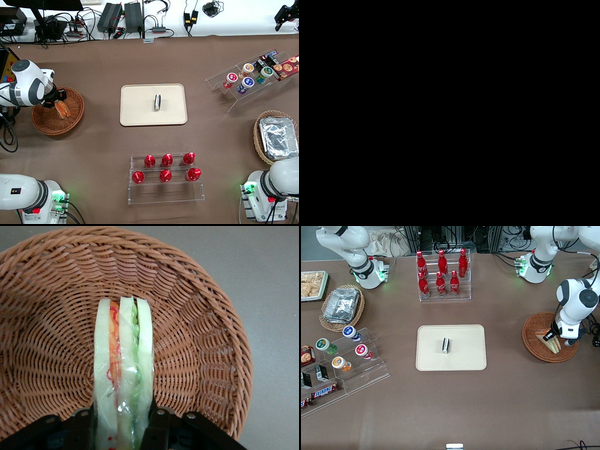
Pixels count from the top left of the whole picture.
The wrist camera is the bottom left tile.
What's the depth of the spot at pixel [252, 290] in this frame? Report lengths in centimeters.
22.1 cm
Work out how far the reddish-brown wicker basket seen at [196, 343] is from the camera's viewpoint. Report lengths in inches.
8.2 in
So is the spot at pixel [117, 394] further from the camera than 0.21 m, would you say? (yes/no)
no
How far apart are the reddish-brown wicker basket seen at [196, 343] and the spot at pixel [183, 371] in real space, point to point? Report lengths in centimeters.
3.6 cm
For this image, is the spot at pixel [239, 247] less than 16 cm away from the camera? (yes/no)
no
